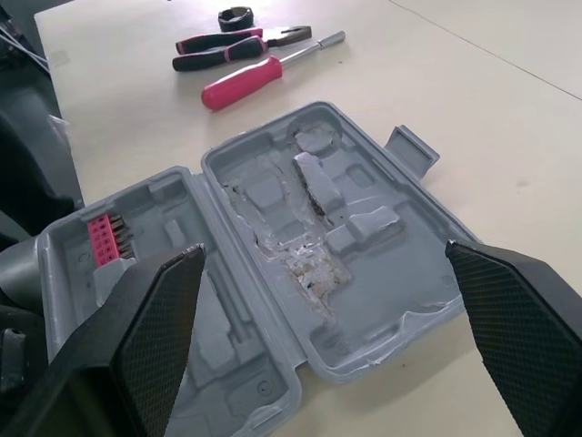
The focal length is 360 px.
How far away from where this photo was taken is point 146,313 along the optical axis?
2.56 inches

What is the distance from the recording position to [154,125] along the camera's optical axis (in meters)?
0.351

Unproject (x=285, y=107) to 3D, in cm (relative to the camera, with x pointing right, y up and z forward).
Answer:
(-0.8, 10.6, 34.4)

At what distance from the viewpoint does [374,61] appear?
37.6 centimetres

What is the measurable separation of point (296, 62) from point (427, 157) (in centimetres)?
22.1

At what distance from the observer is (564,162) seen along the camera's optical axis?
0.861ft

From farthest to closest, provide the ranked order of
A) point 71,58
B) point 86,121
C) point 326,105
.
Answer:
point 71,58 → point 86,121 → point 326,105

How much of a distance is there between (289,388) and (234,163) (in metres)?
0.181

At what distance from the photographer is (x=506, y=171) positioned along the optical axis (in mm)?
263

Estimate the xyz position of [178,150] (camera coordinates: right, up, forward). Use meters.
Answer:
(-0.103, 0.061, 0.323)

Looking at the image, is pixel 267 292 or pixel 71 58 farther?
pixel 71 58

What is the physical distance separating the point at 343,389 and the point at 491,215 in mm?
152

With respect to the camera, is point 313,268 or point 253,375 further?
point 313,268

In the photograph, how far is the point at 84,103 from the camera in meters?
0.387

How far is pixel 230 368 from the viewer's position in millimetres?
189

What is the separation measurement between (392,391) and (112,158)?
0.295 metres

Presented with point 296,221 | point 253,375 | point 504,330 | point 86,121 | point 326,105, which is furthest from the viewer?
point 86,121

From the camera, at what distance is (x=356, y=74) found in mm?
366

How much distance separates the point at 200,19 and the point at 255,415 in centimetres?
49.6

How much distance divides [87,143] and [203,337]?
24.8 centimetres

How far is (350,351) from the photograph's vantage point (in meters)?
0.187

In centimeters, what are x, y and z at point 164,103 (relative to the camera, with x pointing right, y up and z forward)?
(-13.4, 11.9, 37.2)

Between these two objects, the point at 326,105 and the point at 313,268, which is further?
the point at 326,105
